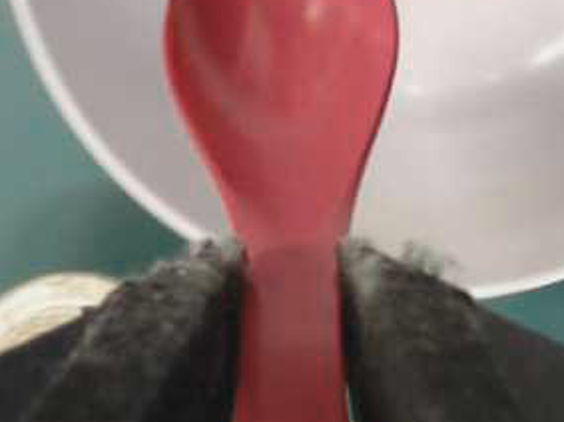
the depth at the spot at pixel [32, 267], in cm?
Maybe 30.8 centimeters.
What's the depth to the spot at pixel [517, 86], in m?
0.261 meters or so.
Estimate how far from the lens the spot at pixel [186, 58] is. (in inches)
Close to 7.0 inches.
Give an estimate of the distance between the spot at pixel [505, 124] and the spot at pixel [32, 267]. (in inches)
Somewhere around 4.7 inches.
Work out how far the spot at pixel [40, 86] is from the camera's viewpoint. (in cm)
30.4 centimeters from the camera.
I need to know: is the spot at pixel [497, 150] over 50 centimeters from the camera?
no
